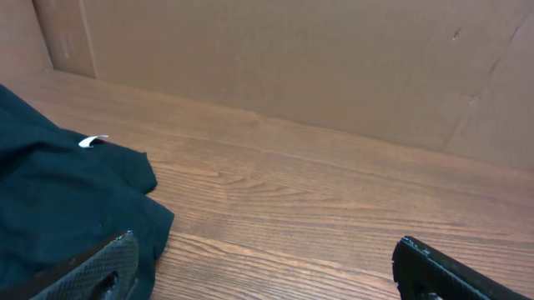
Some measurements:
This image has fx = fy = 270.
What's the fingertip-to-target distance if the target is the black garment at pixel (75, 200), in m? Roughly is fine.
0.23 meters
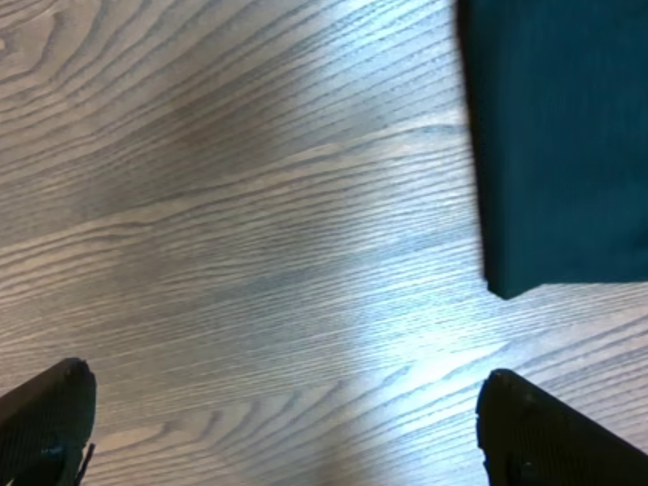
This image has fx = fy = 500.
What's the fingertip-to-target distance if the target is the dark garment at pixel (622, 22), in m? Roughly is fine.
0.29 meters
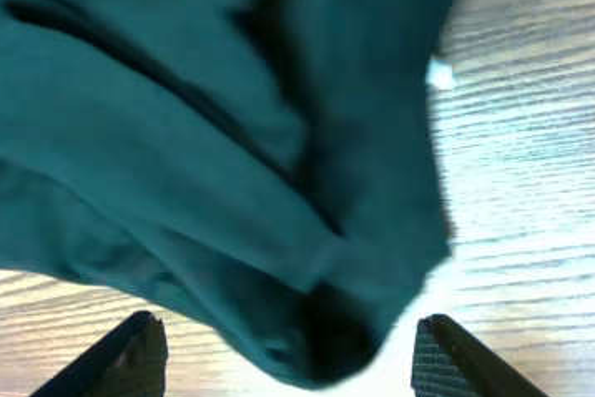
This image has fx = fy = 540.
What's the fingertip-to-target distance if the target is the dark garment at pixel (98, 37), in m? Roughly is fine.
0.17 meters
